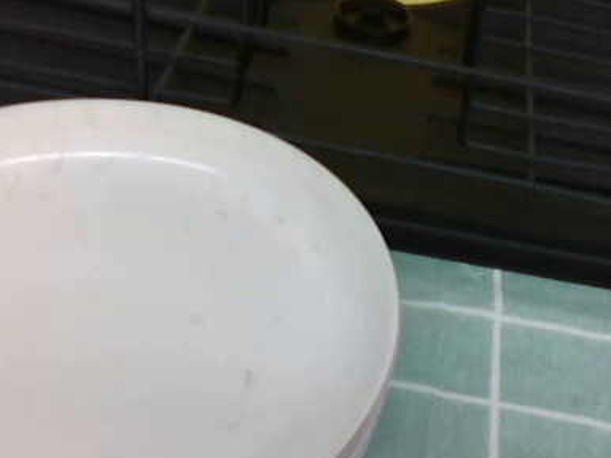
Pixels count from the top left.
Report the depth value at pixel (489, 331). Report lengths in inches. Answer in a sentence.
Pixel (489, 331) appears at a camera distance of 13.5 inches.
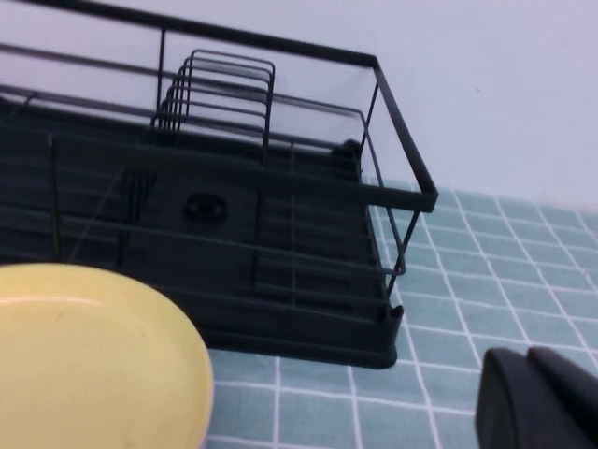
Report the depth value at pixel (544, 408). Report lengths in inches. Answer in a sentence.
Pixel (544, 408) appears at a camera distance of 3.5 inches.
